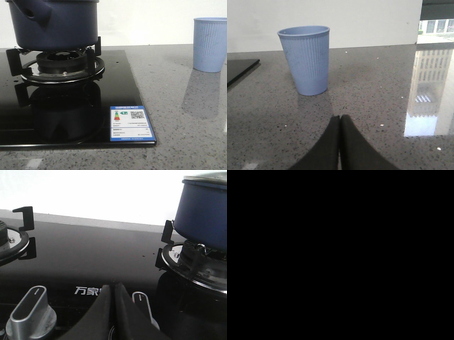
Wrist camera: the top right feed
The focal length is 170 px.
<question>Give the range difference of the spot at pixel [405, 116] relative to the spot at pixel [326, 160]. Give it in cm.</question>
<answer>17.3</answer>
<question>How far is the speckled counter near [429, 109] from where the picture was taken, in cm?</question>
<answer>25.1</answer>
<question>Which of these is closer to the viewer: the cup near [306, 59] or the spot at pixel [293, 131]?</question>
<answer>spot at pixel [293, 131]</answer>
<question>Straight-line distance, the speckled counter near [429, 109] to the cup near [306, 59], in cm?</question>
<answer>19.4</answer>
